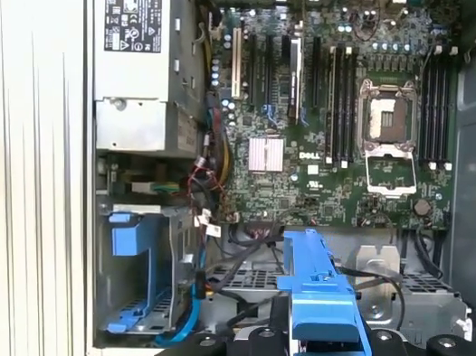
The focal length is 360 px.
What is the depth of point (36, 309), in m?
0.503
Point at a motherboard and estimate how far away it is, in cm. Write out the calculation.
Pixel: (337, 98)
Edge pixels: (330, 225), (336, 0)
Size in pixels = sqrt((336 - 330)**2 + (225 - 0)**2) = 225 px
Real size ~ 29.3 cm
Depth = focal length * real size / size in pixels = 360 * 29.3 / 225 = 46.9 cm
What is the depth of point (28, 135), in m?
0.492
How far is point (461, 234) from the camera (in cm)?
45.4
